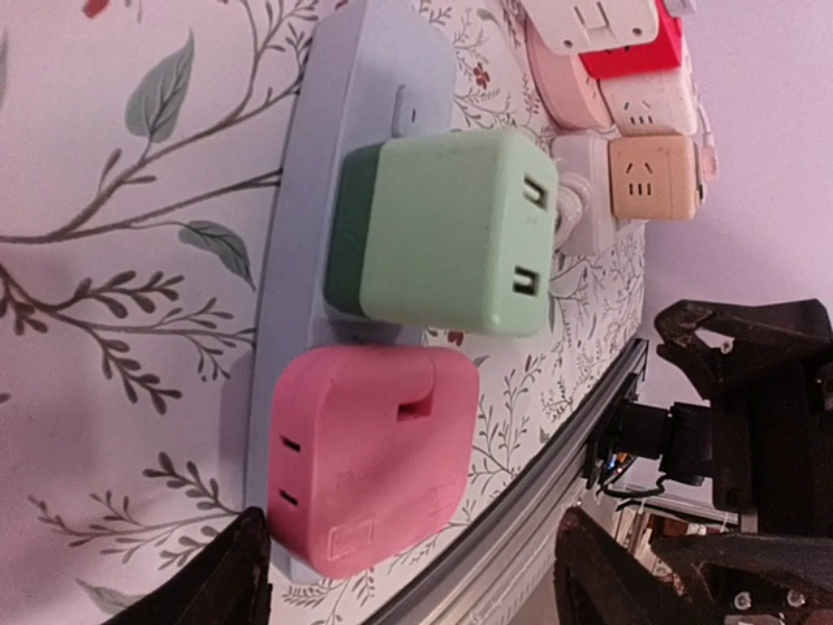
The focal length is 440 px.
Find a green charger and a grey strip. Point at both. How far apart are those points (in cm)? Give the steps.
Green charger: pixel (444, 222), depth: about 8.4 cm
Grey strip: pixel (452, 593), depth: about 23.2 cm
Gap across the image: about 19.2 cm
Depth gap = 23.2 - 8.4 = 14.8 cm
Total distance = sqrt(gap across the image^2 + depth gap^2) = sqrt(19.2^2 + 14.8^2) = 24.2 cm
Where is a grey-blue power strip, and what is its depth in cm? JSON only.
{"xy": [380, 74], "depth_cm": 10.9}
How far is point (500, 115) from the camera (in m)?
0.213
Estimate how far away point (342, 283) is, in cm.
10.1
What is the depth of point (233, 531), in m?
0.078
